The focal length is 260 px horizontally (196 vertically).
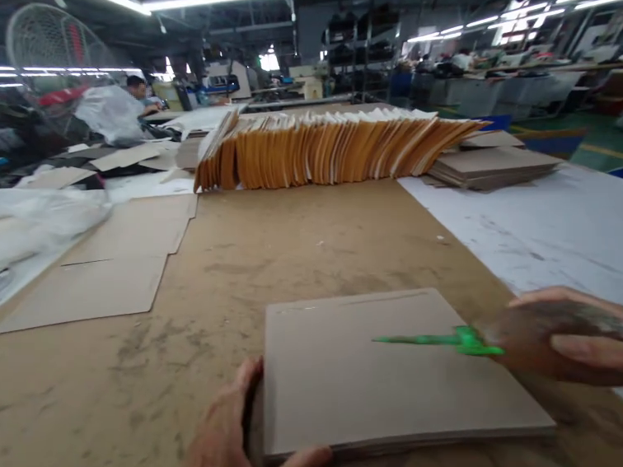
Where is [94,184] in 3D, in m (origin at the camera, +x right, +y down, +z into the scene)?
(-0.718, -0.213, 0.776)

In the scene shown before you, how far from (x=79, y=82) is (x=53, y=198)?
1.287 m

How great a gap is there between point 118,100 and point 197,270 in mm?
1213

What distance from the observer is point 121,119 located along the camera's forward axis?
40.65 inches

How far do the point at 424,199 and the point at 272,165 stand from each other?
14.97 inches

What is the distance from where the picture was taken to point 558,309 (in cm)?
19.8

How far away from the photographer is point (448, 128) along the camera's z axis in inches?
24.17

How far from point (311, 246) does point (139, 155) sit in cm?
96.1

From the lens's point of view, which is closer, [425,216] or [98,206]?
[425,216]

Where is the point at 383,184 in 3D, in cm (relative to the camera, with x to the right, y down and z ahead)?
(18.5, -17.1, 69.3)

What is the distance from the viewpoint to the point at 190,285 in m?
0.396

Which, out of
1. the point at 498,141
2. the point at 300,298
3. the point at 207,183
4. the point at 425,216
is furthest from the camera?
the point at 498,141

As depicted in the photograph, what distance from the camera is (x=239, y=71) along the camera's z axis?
3312 mm

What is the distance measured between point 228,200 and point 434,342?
0.589m

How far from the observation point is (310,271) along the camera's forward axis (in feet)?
1.359

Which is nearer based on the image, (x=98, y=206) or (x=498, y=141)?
(x=98, y=206)

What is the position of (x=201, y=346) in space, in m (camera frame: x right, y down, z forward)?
(-0.136, 0.183, 0.310)

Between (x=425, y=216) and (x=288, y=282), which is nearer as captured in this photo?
(x=288, y=282)

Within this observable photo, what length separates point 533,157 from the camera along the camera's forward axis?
669 millimetres

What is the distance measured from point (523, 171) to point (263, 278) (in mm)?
643

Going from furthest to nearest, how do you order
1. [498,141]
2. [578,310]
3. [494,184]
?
[498,141], [494,184], [578,310]

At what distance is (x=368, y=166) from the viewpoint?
682mm

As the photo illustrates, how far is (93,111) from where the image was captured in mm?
960
